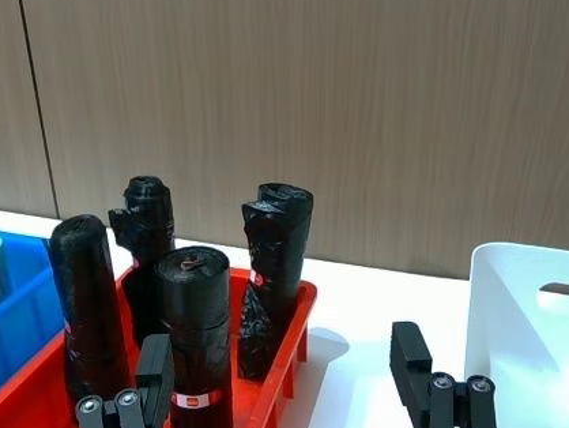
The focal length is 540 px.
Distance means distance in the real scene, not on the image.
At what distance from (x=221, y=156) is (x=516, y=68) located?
33.5 centimetres

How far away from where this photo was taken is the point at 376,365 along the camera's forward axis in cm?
49.4

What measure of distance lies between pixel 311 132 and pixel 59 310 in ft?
1.050

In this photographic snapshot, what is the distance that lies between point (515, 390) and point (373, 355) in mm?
121

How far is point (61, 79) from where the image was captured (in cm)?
66.4

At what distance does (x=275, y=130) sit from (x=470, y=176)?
0.218m

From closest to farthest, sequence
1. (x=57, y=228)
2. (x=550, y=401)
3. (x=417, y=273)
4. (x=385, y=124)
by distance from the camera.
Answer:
(x=57, y=228), (x=550, y=401), (x=385, y=124), (x=417, y=273)

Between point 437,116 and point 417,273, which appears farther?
point 417,273

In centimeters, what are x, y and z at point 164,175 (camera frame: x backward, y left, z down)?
(-68.0, 15.4, -5.0)

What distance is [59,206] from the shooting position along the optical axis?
0.748m

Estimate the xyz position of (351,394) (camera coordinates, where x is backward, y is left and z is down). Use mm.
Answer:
(-463, -56, 151)

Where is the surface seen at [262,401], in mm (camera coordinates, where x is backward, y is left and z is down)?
(-359, 15, 122)

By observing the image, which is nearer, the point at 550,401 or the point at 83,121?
the point at 550,401

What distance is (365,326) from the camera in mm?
549

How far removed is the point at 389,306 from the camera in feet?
1.905

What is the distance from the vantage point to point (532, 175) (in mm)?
550

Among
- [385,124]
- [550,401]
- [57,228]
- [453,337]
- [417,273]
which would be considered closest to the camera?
[57,228]

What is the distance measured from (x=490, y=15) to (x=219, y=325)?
0.383 meters

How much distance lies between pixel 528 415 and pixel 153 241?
13.20 inches

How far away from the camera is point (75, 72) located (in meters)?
0.654

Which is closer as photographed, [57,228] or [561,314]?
[57,228]

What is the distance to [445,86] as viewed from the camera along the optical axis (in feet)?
1.762

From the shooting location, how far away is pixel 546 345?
1.549ft
